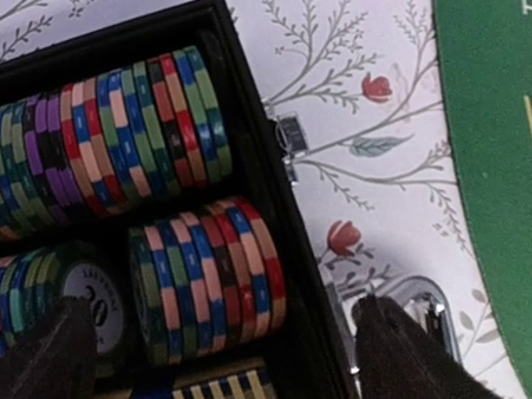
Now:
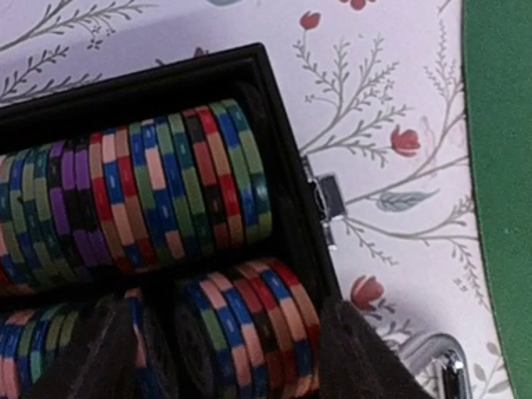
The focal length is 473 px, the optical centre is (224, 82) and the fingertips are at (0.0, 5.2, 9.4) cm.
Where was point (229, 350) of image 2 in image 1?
[189, 284]
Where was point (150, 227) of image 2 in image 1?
[115, 163]
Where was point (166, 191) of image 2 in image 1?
[128, 128]
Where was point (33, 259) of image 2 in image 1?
[12, 200]
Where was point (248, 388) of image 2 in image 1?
[207, 325]
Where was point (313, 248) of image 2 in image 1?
[274, 183]
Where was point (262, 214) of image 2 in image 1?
[220, 148]
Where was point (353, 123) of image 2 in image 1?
[324, 72]
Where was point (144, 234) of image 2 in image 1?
[110, 171]
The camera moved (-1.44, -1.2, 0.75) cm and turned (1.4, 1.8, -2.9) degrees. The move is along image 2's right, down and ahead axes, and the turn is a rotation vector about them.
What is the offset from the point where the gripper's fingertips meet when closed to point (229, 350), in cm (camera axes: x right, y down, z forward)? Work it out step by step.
Match in image 1: (189, 284)
Lens distortion: large, but it mostly cancels out here
With the camera's turn undone = (189, 284) rotated by (-1.4, -1.8, 2.9) degrees = (163, 296)
Disparity in x = 163 - 229 = -66 px
Pixels from centre = 163 - 224 = -61 px
Depth = (focal length · move right - pixels from centre · move ahead) / disparity = (473 · (-1.44) - (-61) · 0.75) / (-66) = (-681.12 - (-45.75)) / (-66) = -635.37 / (-66) = 9.6 cm
Right of the camera ≈ 0.1 cm
Down from the camera ≈ 6.1 cm
From the fingertips = (right, down, depth) - fingertips = (0.1, 6.1, 9.6) - (0.0, 5.2, 9.4) = (0.1, 0.9, 0.2) cm
Would the fingertips close on that exact spot? yes
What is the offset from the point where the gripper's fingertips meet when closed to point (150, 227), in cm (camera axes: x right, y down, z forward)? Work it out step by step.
Match in image 1: (115, 163)
Lens distortion: small
With the camera's turn undone = (115, 163) rotated by (-1.4, -1.8, 2.9) degrees = (94, 170)
Disparity in y = 170 - 227 = -57 px
Pixels from centre = 170 - 82 = 88 px
Depth = (focal length · move down - pixels from centre · move ahead) / disparity = (473 · (-1.2) - 88 · 0.75) / (-57) = (-567.6 - 66) / (-57) = -633.6 / (-57) = 11.1 cm
Right of the camera = (x - centre x) · depth / focal length = (150 - 224) · 11.1 / 473 = -1.7 cm
Down from the camera = (y - centre y) · depth / focal length = (227 - 82) · 11.1 / 473 = 3.4 cm
From the fingertips = (right, down, depth) - fingertips = (-1.7, 3.4, 11.1) - (0.0, 5.2, 9.4) = (-1.7, -1.8, 1.7) cm
Would the fingertips close on that exact spot? no
